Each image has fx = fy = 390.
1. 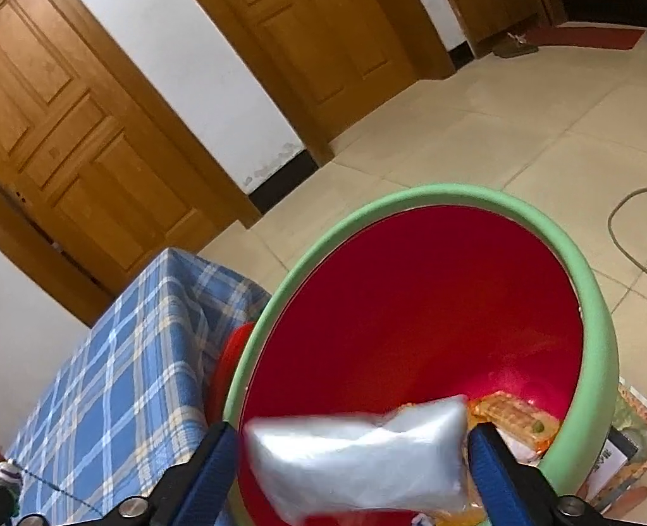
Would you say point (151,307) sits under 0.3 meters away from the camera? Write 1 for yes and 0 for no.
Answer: 0
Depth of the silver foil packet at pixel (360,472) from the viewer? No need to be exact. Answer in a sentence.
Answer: From the look of it, the silver foil packet at pixel (360,472) is 0.10 meters from the camera.
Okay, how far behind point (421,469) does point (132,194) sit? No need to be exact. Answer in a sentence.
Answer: From the camera, point (132,194) is more distant than point (421,469) by 1.67 meters.
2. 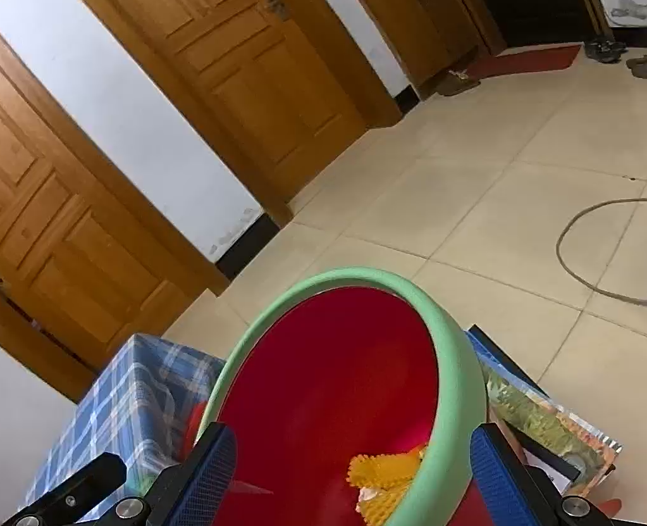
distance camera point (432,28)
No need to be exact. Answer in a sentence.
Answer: The camera sees point (432,28) at a depth of 2.08 meters.
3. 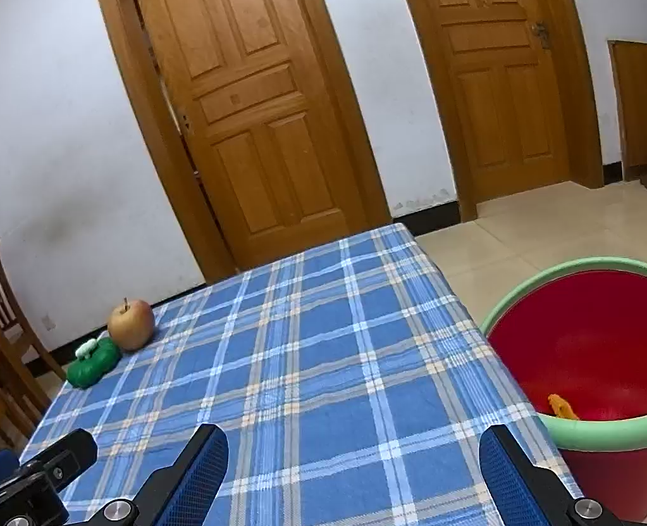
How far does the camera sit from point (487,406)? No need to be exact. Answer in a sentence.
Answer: From the viewpoint of this photo, point (487,406) is 0.22 meters away.
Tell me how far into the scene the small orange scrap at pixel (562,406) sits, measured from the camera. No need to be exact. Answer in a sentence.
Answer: Along the camera's viewing axis, the small orange scrap at pixel (562,406) is 0.38 meters out.
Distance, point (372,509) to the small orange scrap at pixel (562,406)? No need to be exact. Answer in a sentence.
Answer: The straight-line distance between point (372,509) and the small orange scrap at pixel (562,406) is 0.32 meters.
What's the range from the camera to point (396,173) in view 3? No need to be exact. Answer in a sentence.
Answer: The estimated depth of point (396,173) in view 3 from the camera is 1.82 meters.
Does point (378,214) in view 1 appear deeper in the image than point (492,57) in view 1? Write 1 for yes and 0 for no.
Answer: 0
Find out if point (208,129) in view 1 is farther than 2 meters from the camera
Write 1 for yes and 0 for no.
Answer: 0
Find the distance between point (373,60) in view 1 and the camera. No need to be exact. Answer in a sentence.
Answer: The camera is separated from point (373,60) in view 1 by 1.97 meters.
